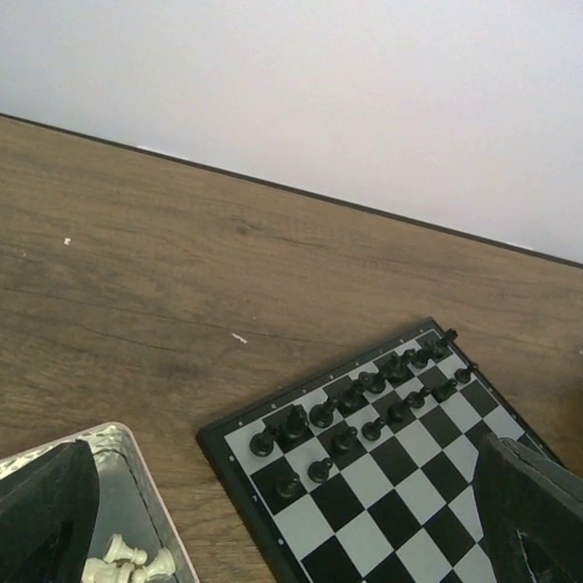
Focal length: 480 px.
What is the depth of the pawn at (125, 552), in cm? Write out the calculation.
Physical span ≈ 2.4 cm
Opposite edges: (109, 546), (146, 560)
Apparent span = √((146 - 109)² + (560 - 546)²) = 40 px
Distance = focal length · physical span / apparent span = 480 · 2.4 / 40 = 28.8 cm
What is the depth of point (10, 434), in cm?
31.6
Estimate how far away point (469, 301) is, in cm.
56.7
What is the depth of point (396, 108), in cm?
54.9
